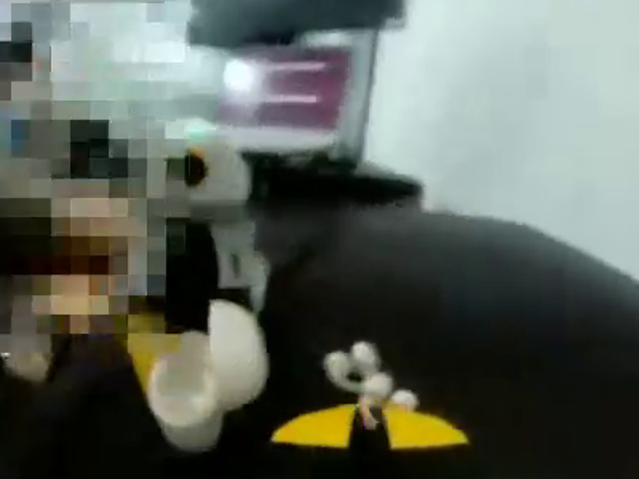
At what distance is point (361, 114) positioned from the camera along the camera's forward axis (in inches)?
89.30

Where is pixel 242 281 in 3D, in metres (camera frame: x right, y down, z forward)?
(-0.044, 0.023, 0.186)

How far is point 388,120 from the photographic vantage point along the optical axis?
179.4cm

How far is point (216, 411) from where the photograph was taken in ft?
0.35

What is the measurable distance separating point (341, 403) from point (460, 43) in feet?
4.15

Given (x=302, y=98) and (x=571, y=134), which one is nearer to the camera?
(x=571, y=134)

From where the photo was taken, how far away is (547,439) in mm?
117

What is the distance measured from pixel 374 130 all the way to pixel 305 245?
183.5 centimetres

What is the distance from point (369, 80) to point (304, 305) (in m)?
2.31

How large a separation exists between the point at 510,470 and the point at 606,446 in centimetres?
6.4

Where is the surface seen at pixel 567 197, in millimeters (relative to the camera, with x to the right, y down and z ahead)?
(519, -97, 572)

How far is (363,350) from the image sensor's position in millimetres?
172

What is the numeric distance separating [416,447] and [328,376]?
0.10 metres

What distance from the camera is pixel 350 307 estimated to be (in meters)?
0.25

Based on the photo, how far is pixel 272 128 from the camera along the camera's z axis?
2.525 ft

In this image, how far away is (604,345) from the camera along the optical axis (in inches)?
7.69

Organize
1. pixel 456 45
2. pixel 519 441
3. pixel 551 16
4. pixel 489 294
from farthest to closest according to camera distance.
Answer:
pixel 456 45 → pixel 551 16 → pixel 489 294 → pixel 519 441

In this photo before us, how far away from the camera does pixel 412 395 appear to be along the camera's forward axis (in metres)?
0.15

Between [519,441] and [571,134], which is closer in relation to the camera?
[519,441]

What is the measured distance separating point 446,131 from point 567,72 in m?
0.61

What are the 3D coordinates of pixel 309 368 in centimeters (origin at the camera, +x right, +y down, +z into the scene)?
(-0.7, 7.1, 17.9)

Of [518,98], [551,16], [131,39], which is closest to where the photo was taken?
[551,16]

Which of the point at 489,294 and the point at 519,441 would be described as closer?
the point at 519,441
